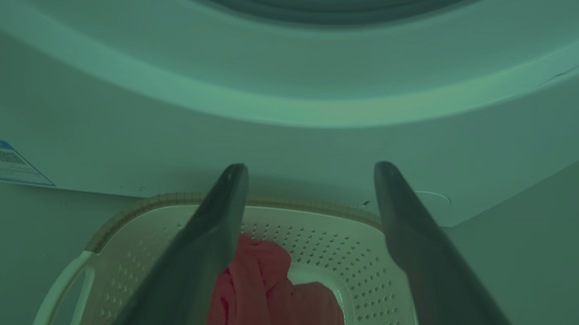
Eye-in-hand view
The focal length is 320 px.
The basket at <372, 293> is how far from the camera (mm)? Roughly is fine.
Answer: 366
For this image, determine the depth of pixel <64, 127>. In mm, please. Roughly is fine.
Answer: 293
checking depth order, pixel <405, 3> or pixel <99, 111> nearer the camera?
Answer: pixel <405, 3>
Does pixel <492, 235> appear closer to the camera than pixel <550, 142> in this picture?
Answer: Nope.
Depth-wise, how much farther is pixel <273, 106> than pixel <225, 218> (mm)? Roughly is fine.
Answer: 170
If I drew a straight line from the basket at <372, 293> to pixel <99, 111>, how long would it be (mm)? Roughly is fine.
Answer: 324
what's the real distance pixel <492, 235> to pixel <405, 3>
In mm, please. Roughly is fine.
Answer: 465
